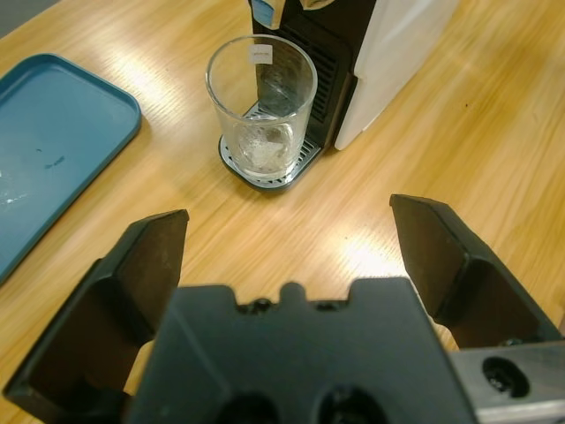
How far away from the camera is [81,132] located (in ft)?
0.868

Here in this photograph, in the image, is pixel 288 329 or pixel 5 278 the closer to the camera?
pixel 288 329

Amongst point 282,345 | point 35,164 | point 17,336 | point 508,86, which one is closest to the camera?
point 282,345

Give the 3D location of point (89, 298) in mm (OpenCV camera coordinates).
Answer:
(-51, 18, 66)

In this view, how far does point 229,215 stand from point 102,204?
0.120 metres

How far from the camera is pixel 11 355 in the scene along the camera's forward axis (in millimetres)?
203

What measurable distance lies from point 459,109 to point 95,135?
1.339ft

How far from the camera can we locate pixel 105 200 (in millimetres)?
249

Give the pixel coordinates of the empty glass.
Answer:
(261,104)

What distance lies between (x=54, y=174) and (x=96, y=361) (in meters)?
0.268

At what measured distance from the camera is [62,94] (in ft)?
0.910

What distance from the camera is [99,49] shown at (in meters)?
0.304

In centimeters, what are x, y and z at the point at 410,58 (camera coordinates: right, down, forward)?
(11.8, -16.4, 25.0)

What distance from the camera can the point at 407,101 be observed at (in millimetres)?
311

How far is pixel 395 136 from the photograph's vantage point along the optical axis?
295mm

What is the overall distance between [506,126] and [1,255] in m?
0.543

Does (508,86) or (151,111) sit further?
(508,86)

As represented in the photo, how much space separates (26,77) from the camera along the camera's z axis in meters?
0.281
